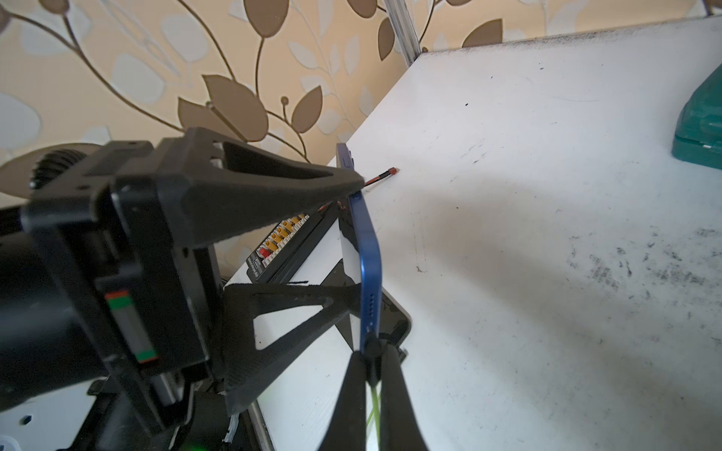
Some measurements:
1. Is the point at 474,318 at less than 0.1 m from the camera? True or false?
False.
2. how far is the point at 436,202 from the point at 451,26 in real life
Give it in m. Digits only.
0.418
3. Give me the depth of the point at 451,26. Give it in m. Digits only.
0.546
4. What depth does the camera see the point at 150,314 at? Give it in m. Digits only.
0.088
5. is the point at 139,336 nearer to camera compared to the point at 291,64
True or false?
True.
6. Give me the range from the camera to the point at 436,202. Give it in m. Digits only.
0.363
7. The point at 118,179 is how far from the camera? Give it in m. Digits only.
0.070
